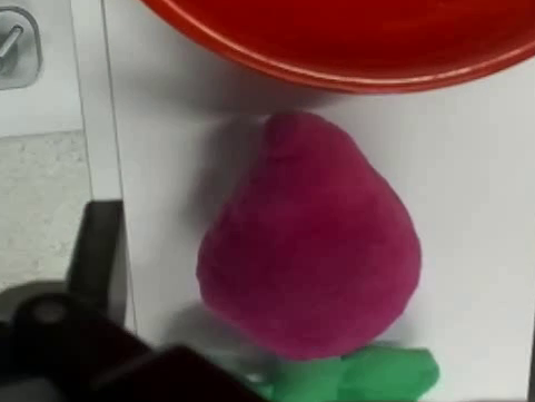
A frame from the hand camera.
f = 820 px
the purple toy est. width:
5.7 cm
